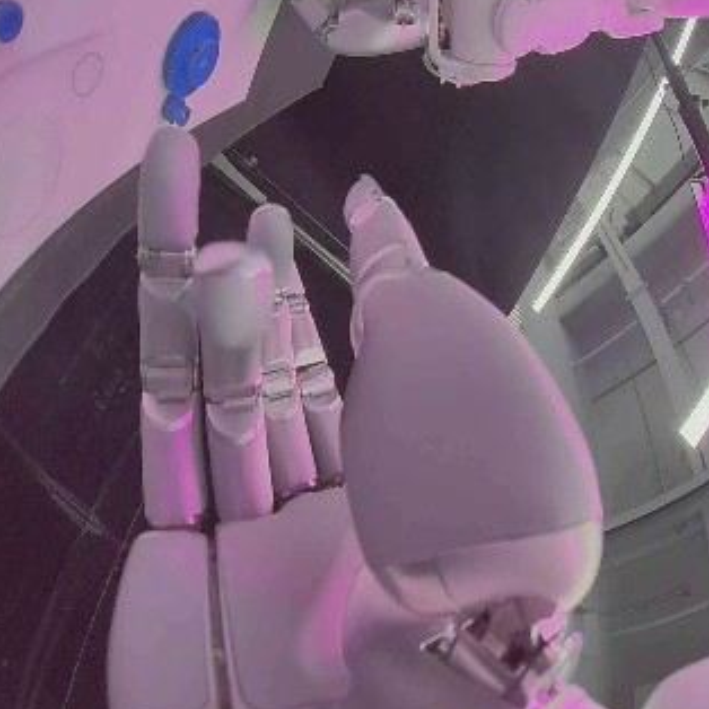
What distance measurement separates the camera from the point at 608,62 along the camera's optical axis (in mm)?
744

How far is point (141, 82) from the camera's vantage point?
5.84 inches

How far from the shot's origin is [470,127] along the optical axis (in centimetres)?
91.4

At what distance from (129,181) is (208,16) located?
129mm

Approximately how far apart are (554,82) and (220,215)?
1249 mm

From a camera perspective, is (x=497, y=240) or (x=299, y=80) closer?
(x=299, y=80)

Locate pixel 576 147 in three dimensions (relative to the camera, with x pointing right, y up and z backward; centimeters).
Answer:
(93.2, 66.8, -93.5)

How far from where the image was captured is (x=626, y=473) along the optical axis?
1769mm

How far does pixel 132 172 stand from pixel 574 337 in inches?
130.79

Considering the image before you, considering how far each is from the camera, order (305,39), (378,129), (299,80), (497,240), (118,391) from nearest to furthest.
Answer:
(305,39), (299,80), (118,391), (378,129), (497,240)

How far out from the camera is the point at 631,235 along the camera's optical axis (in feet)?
7.204

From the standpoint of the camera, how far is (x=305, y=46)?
1.273 feet

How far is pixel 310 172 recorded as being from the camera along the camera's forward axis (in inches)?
37.74

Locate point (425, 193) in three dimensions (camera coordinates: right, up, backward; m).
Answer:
(0.263, 0.476, -1.037)

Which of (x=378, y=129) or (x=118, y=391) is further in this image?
(x=378, y=129)

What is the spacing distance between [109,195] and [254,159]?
823 millimetres

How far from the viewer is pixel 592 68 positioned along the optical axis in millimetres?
767

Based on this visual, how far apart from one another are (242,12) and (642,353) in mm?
3075

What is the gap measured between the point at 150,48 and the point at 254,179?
0.794m

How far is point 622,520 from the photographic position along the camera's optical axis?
125.2 centimetres

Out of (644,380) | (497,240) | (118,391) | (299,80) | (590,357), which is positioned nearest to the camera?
(299,80)

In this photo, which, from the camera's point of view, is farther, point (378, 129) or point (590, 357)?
point (590, 357)

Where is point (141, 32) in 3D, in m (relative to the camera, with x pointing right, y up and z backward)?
(-0.139, 0.154, -0.119)
